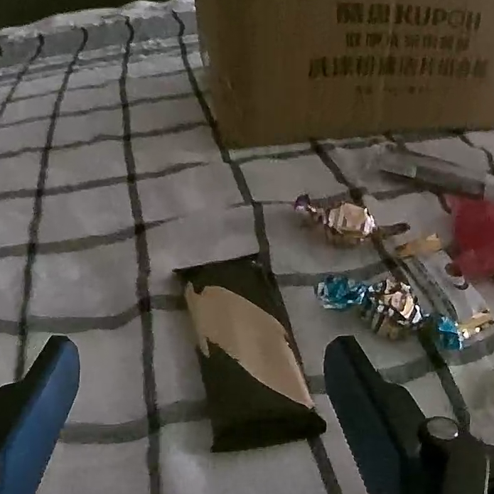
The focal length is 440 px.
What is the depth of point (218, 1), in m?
0.205
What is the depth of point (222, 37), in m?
0.220
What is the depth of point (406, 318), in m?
0.158
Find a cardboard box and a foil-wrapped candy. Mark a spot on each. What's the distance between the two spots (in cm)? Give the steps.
Cardboard box: pixel (342, 20), depth ≈ 21.3 cm
Foil-wrapped candy: pixel (346, 222), depth ≈ 19.7 cm
Offset in the image plane ≈ 11.3 cm
Depth offset = 21.3 − 19.7 = 1.6 cm
Total distance = √(offset in the image plane² + depth offset²) = √(11.3² + 1.6²) = 11.4 cm
